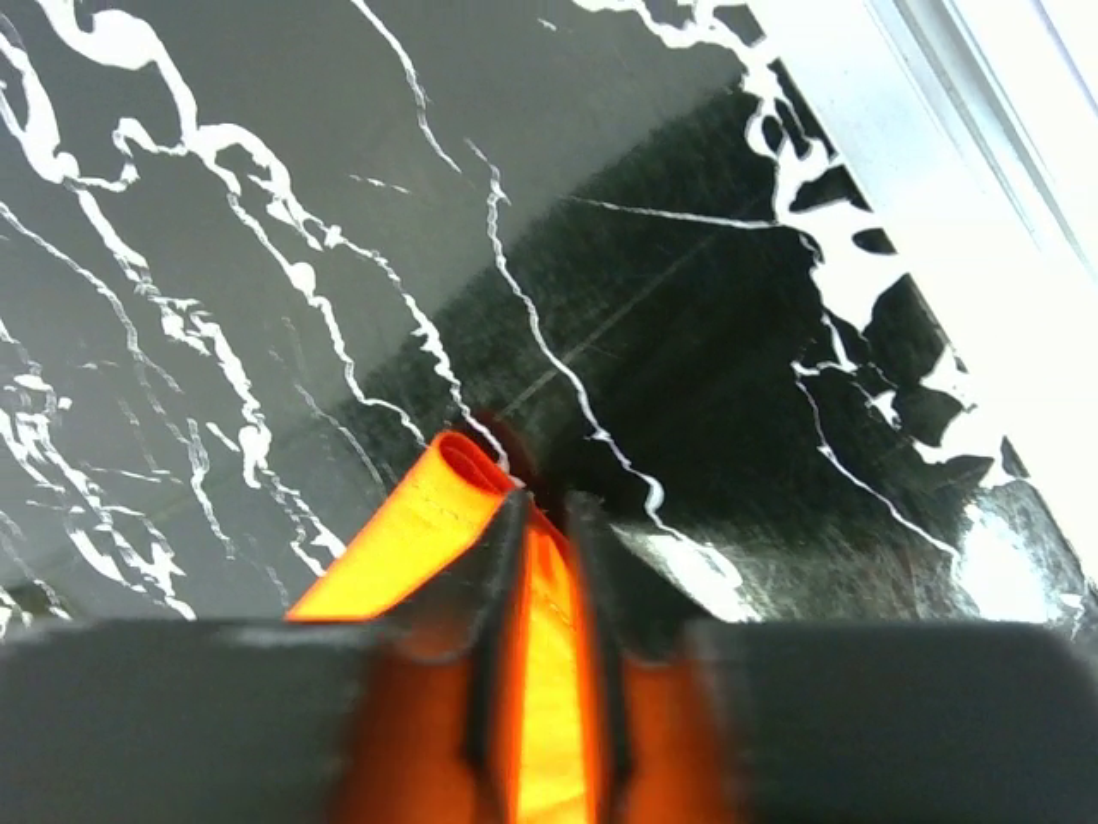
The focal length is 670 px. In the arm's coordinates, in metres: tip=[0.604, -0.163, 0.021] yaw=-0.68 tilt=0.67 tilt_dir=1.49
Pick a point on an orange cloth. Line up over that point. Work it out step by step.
Orange cloth: at (452, 493)
Spot straight below the gripper: (558, 496)
Offset right in the picture ≈ -0.022 m
Offset up in the picture ≈ 0.002 m
Picture right, in the arm's axes = (cos(yaw), sin(yaw)) = (cos(-0.68), sin(-0.68)) = (0.778, -0.629)
Picture up, in the arm's axes = (-sin(yaw), cos(yaw)) = (0.629, 0.778)
Move = offset right × picture right + offset up × picture up = -0.022 × (0.778, -0.629) + 0.002 × (0.629, 0.778) = (-0.016, 0.015) m
Goal = tip + move = (0.604, -0.163) + (-0.016, 0.015) = (0.588, -0.148) m
Length of the move = √((-0.016)² + 0.015²) = 0.022 m
Lined up already (within 0.02 m)? 0.022 ≥ 0.02, so no
